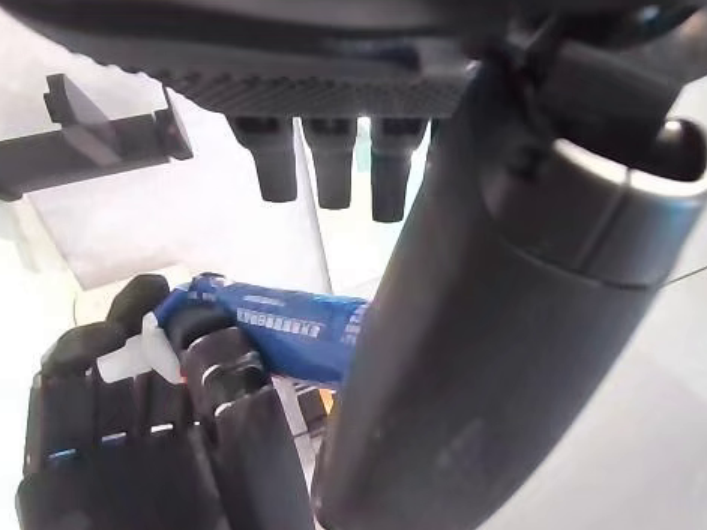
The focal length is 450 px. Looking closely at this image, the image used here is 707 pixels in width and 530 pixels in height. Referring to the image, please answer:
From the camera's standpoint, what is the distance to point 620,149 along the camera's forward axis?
0.152ft

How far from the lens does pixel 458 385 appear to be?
0.204ft

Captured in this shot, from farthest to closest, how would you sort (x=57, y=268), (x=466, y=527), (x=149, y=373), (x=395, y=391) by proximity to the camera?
(x=57, y=268)
(x=149, y=373)
(x=466, y=527)
(x=395, y=391)

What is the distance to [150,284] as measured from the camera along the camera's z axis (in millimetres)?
195

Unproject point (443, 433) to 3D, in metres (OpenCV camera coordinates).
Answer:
(0.014, 0.025, 0.067)

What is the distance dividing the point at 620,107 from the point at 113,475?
180 mm

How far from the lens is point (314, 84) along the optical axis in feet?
0.216

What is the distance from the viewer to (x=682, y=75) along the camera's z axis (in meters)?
0.042

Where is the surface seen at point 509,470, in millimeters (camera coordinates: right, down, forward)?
(24, 32, 69)

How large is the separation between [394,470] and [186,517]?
119 millimetres

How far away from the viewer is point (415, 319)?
6.2 centimetres

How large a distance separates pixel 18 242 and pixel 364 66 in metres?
0.559

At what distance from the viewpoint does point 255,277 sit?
2.164 ft

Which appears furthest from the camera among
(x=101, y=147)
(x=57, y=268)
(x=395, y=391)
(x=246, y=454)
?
(x=57, y=268)

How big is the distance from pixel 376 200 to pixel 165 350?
96 mm

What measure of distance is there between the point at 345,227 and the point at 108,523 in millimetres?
553

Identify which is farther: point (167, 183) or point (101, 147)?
point (167, 183)

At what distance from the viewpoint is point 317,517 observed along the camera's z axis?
112 mm

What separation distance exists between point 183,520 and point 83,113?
343mm

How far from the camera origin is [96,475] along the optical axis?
0.157 m

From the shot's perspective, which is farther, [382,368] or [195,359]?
[195,359]

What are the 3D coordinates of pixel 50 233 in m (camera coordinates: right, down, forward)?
(-0.347, -0.036, 0.546)

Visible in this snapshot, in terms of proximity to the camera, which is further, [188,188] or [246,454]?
[188,188]
